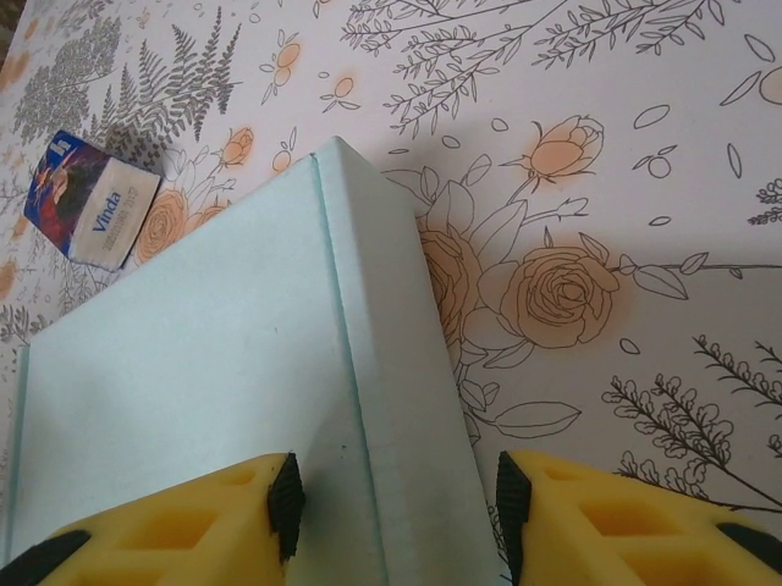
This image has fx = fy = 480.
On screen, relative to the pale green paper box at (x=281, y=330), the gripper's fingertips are lower.
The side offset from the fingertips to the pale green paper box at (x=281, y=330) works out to 2.6 cm to the left.
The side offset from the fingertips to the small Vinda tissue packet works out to 13.8 cm to the left.
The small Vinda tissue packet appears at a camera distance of 21.2 cm.
